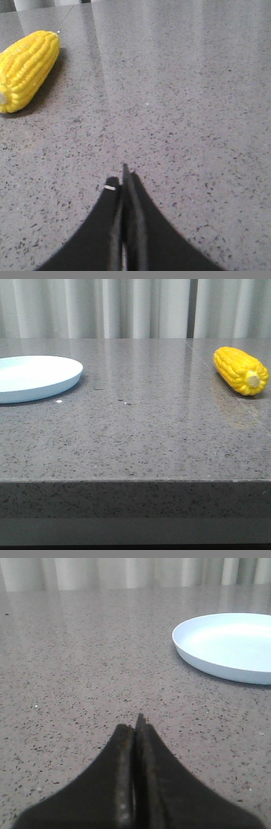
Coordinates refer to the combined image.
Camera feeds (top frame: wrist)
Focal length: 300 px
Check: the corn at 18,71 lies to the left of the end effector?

Yes.

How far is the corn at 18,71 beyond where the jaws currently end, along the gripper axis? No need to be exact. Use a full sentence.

Ignoring sideways offset, the corn at 18,71 is ahead of the fingertips along the gripper's pointing direction by 18 cm.

